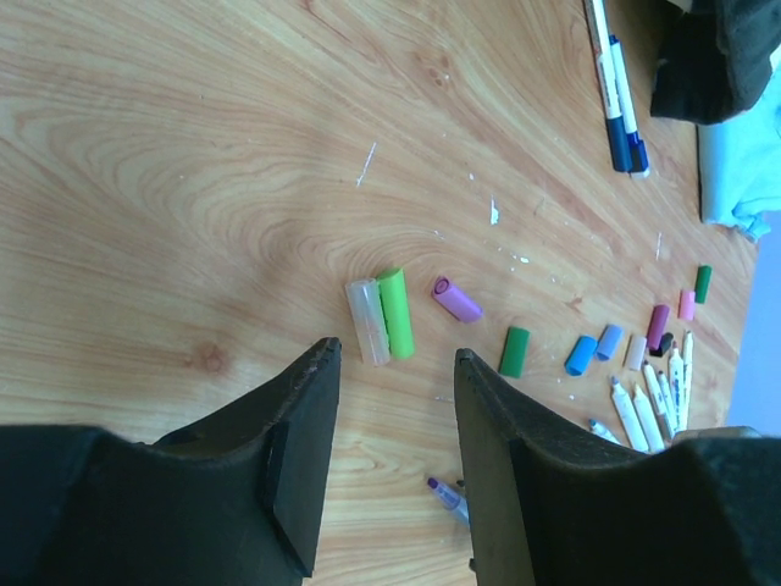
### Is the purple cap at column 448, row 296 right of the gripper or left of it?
right

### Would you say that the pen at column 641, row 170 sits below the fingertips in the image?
no

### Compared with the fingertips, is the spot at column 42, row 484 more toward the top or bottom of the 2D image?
bottom

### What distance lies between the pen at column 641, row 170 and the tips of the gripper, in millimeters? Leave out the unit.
319

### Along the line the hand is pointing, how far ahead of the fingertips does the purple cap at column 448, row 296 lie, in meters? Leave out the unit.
0.074

